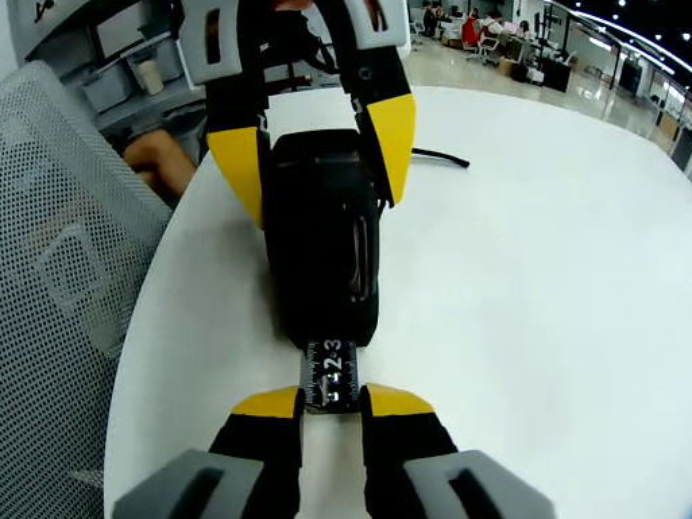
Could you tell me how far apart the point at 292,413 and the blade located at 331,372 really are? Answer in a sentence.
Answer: The actual distance between the point at 292,413 and the blade located at 331,372 is close to 0.034 m.
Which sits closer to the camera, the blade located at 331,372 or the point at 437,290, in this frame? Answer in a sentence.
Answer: Between the blade located at 331,372 and the point at 437,290, the one closer to the camera is the blade located at 331,372.
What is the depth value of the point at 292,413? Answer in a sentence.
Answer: The range from the camera to the point at 292,413 is 0.084 m.
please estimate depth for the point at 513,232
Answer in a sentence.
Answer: Seen from the camera, the point at 513,232 lies at a depth of 0.190 m.
